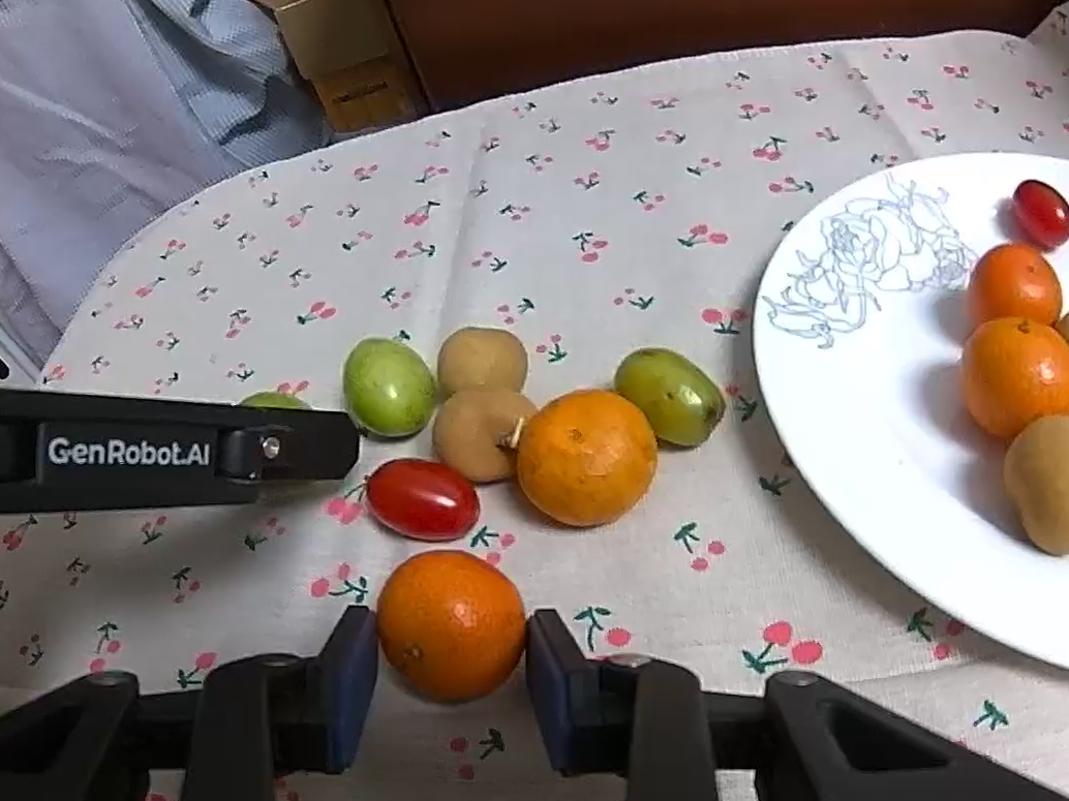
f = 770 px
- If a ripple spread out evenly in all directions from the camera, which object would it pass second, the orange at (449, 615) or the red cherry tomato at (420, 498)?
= the red cherry tomato
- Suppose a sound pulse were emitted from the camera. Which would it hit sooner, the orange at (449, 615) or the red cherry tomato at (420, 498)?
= the orange
